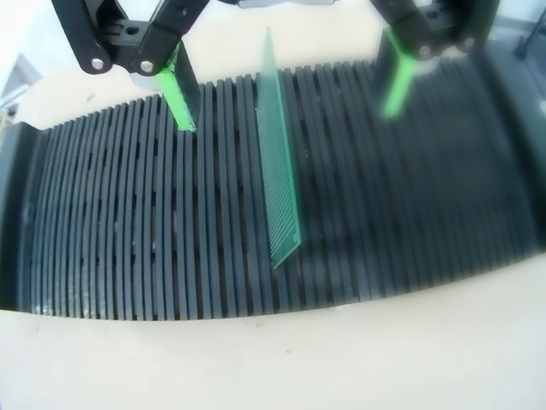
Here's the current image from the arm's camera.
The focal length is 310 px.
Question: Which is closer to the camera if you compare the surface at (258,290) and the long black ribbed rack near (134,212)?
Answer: The surface at (258,290)

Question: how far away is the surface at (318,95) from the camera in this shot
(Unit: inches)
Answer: 8.7in

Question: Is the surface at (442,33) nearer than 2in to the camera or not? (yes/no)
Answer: No

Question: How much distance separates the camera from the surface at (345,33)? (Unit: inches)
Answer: 10.1in

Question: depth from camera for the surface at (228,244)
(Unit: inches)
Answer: 7.6in

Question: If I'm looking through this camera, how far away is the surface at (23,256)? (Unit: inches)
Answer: 8.1in

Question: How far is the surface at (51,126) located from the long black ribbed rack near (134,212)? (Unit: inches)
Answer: 7.1in

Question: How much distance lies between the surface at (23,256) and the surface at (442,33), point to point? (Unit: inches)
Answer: 12.5in

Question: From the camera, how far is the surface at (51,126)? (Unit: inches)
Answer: 10.8in

